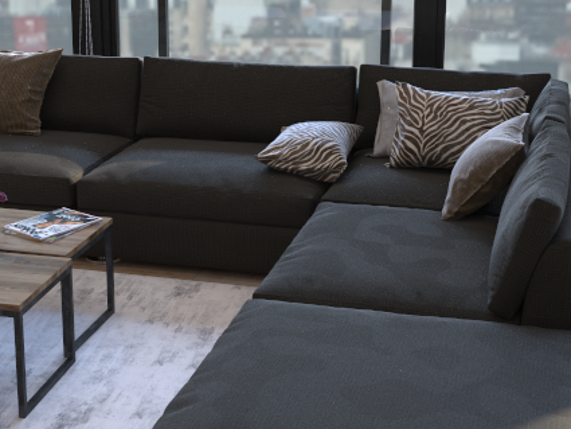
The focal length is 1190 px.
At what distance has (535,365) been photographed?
2.97m

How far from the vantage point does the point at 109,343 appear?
3.95 m

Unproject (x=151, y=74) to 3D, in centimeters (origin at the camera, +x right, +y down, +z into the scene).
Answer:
(-59, -61, 518)

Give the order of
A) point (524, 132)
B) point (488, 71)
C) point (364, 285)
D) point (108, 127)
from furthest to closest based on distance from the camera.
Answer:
point (108, 127), point (488, 71), point (524, 132), point (364, 285)

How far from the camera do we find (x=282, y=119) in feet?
16.5

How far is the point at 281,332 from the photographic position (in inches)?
124

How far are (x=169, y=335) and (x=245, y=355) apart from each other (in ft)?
3.48

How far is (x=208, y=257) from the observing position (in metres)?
4.54

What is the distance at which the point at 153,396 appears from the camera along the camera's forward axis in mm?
3590

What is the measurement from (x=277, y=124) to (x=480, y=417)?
253 centimetres

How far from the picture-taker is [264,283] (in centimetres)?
355

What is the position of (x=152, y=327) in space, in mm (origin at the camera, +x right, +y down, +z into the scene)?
(-456, 385, 4082)

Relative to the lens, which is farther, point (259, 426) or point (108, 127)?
point (108, 127)

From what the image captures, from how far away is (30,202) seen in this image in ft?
15.3

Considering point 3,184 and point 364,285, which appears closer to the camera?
point 364,285

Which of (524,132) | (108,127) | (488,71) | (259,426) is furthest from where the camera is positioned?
(108,127)

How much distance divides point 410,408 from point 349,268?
911 mm

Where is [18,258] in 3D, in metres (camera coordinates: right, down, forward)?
(-0.84, 0.14, 3.70)

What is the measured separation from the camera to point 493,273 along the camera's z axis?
3.35 metres

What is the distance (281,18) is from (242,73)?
1.89ft

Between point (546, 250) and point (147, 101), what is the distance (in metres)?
2.41

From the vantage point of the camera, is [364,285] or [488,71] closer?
[364,285]

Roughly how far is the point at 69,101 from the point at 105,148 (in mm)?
376
